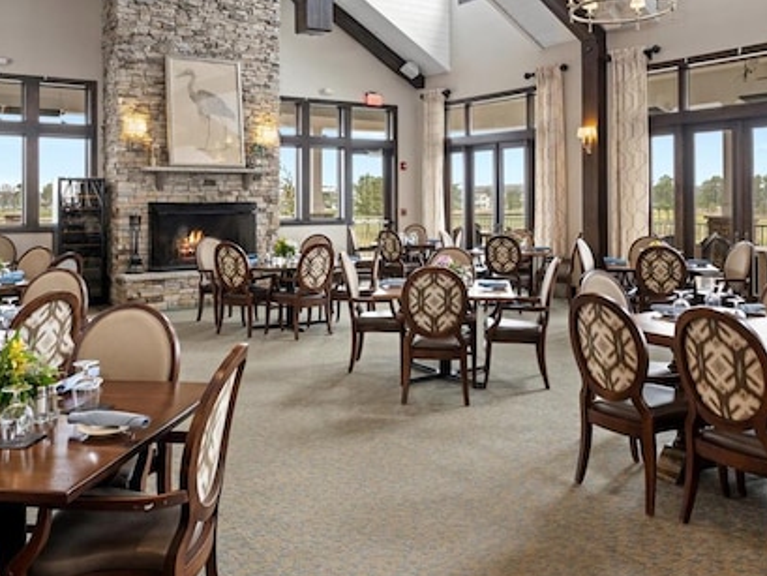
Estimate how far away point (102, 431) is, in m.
2.361
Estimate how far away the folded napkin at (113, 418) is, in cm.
243.2
